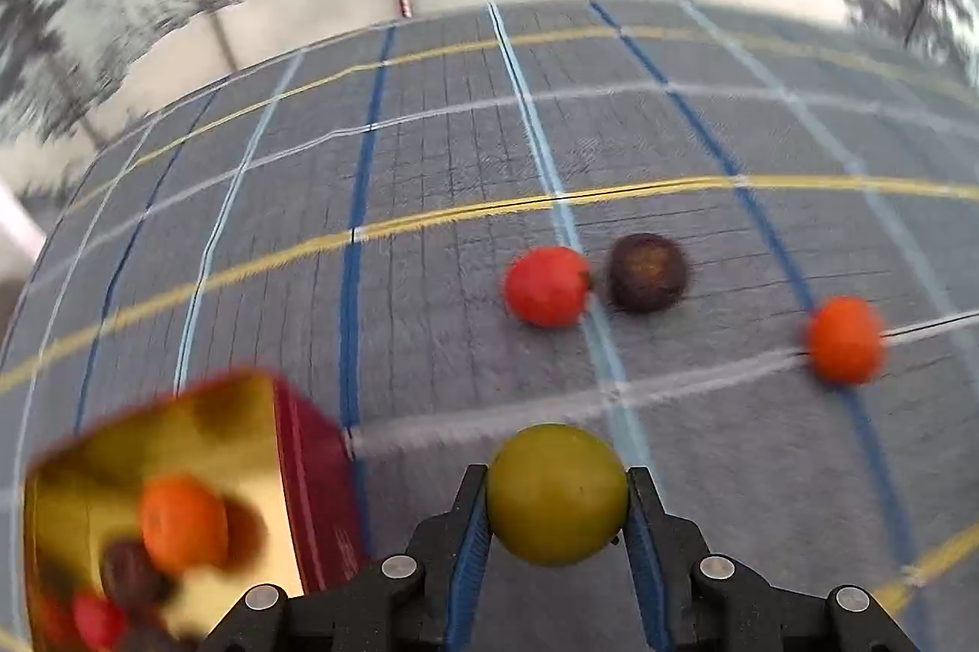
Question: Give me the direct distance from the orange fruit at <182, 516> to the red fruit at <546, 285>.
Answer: 164 mm

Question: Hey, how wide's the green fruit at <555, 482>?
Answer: 33 mm

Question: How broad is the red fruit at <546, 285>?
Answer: 33 mm

